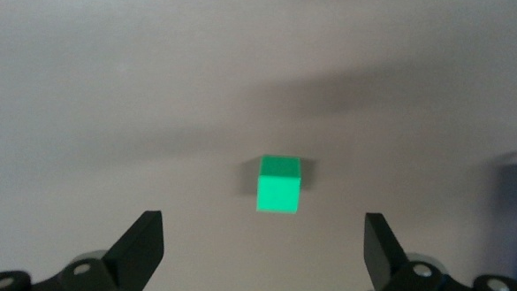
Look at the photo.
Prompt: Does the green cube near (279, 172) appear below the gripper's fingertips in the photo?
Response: No.

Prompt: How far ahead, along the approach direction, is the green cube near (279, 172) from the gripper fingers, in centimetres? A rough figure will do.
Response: Around 11 cm.

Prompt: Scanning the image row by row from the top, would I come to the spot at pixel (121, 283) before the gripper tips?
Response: No.

